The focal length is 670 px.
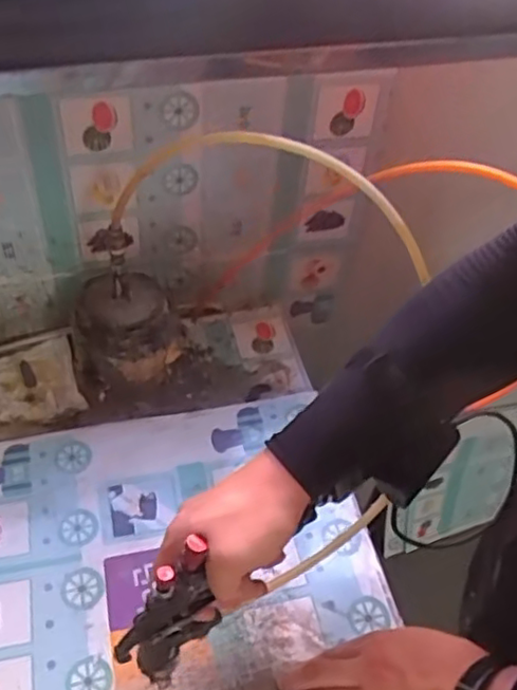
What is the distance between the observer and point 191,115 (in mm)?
650

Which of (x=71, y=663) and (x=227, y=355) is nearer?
(x=71, y=663)

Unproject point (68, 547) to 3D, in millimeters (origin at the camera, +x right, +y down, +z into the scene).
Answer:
(-184, 196, 636)

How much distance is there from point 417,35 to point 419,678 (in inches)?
22.40

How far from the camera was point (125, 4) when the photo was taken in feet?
1.781

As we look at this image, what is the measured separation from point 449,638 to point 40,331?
21.69 inches

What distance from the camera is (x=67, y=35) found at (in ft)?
1.816

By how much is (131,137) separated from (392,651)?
20.10 inches

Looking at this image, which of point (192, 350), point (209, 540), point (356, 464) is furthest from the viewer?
point (192, 350)

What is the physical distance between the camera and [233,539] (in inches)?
16.41

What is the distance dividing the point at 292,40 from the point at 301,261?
0.922 feet

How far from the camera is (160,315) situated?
68.8cm

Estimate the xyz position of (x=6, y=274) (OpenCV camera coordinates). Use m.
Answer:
(-0.274, -0.077, 0.725)

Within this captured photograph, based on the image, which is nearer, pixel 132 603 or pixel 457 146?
pixel 132 603

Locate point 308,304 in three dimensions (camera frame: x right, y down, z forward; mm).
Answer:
(67, -54, 897)

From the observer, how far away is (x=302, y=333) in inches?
36.56

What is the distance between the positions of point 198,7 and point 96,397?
40.4 centimetres

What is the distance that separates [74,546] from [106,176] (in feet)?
1.201

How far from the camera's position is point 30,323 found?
30.88 inches

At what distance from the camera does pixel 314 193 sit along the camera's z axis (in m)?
0.752

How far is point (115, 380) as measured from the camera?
742 mm

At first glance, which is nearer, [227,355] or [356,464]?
[356,464]

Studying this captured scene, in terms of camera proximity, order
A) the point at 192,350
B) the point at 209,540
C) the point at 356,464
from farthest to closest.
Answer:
the point at 192,350 → the point at 356,464 → the point at 209,540
